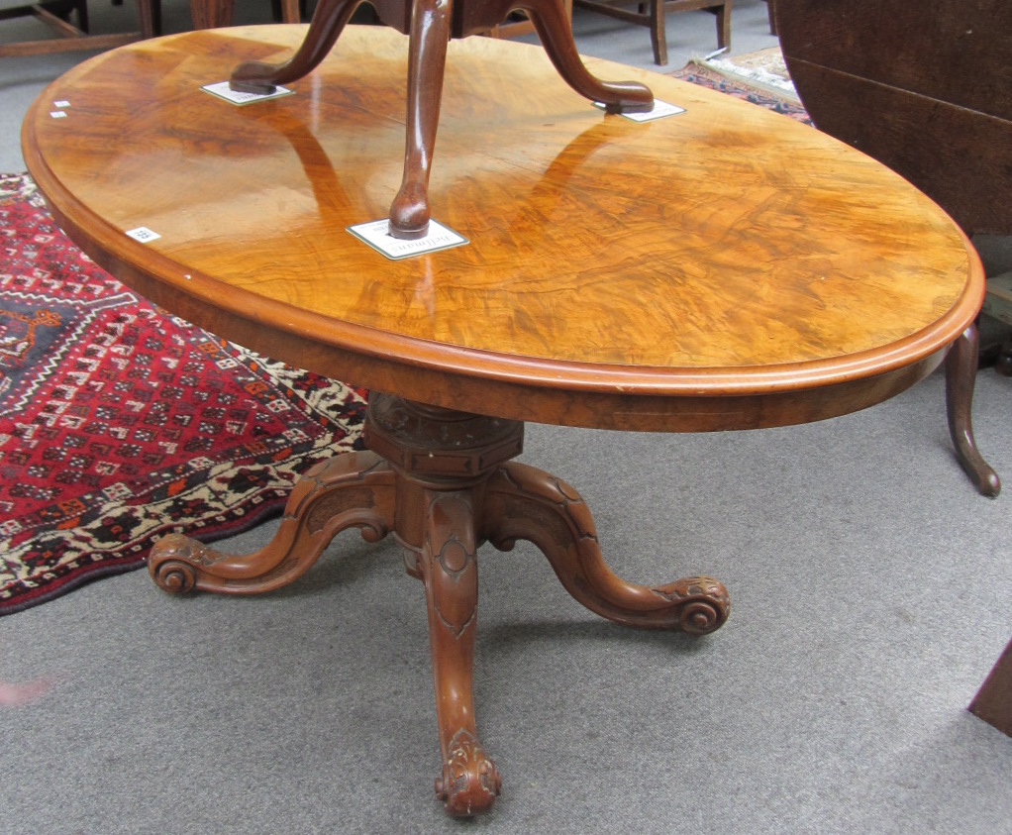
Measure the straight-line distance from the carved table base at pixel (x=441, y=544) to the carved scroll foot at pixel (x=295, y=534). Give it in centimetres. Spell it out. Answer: twenty-seven centimetres
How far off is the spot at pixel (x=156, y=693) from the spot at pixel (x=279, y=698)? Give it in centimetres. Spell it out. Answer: seventeen centimetres
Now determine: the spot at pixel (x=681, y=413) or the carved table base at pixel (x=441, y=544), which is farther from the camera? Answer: the carved table base at pixel (x=441, y=544)
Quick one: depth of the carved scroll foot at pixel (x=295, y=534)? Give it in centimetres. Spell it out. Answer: two hundred twenty-one centimetres
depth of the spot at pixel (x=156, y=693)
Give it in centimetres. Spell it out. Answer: two hundred ten centimetres
